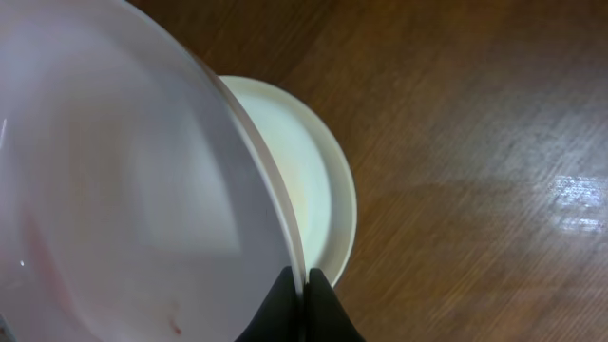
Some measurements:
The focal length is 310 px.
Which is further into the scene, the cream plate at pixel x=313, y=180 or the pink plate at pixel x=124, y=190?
cream plate
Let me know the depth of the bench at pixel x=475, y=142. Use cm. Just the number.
21
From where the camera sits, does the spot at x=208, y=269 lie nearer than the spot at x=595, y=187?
yes
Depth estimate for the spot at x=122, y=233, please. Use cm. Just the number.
13
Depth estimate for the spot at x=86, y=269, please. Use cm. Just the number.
14
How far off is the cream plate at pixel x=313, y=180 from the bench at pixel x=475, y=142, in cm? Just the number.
11
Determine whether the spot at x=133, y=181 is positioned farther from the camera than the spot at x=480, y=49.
no
